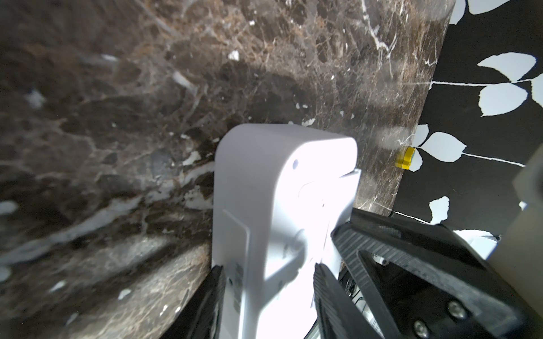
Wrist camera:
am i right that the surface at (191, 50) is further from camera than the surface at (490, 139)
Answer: nope
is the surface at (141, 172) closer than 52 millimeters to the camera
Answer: nope
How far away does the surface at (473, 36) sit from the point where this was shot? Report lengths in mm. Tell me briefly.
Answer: The depth of the surface at (473, 36) is 495 millimeters.
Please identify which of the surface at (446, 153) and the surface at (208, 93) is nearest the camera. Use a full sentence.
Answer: Looking at the surface at (446, 153) and the surface at (208, 93), the camera sits closer to the surface at (208, 93).
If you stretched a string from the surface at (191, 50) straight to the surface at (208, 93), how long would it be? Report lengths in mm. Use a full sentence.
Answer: The segment joining the surface at (191, 50) and the surface at (208, 93) has a length of 17 millimeters.
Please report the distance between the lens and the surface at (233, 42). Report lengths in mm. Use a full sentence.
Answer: From the lens, the surface at (233, 42) is about 91 millimeters away.
